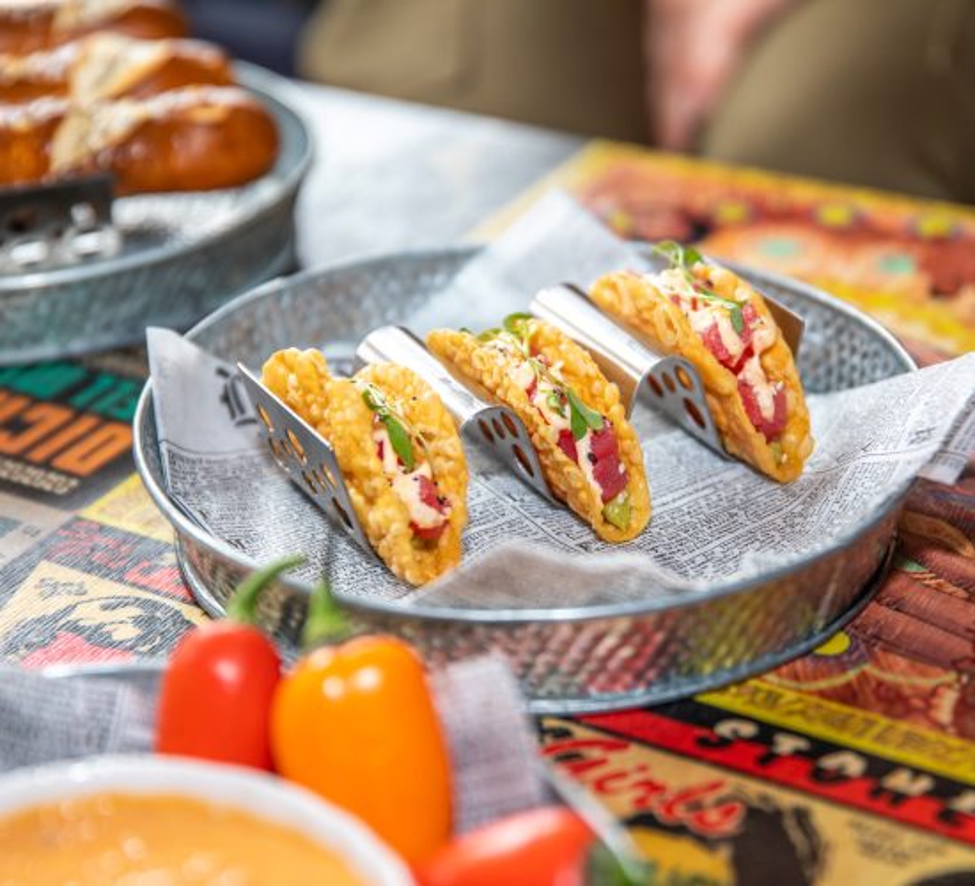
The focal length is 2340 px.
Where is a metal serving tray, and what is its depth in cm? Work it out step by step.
Location: (555, 637)
Endpoints: (140, 403), (864, 599)
Apparent size = √((864 − 140)² + (599 − 403)²) = 750 px
Physical size ≈ 26.1 cm
Depth = focal length × physical size / apparent size = 2340 × 26.1 / 750 = 81.4 cm
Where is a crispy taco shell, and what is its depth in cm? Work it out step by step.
Location: (364, 458)
Endpoints: (309, 349), (456, 564)
Apparent size = √((456 − 309)² + (564 − 349)²) = 260 px
Physical size ≈ 9.7 cm
Depth = focal length × physical size / apparent size = 2340 × 9.7 / 260 = 87.3 cm
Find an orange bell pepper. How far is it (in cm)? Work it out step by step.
Location: (367, 738)
Endpoints: (311, 606), (431, 851)
Apparent size = √((431 − 311)² + (851 − 606)²) = 273 px
Physical size ≈ 8.0 cm
Depth = focal length × physical size / apparent size = 2340 × 8.0 / 273 = 68.6 cm
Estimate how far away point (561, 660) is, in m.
0.790
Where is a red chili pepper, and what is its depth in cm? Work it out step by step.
Location: (224, 684)
Endpoints: (201, 755), (261, 569)
Apparent size = √((261 − 201)² + (755 − 569)²) = 195 px
Physical size ≈ 6.0 cm
Depth = focal length × physical size / apparent size = 2340 × 6.0 / 195 = 72.0 cm
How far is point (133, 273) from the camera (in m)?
1.074
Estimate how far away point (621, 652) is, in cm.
79.1
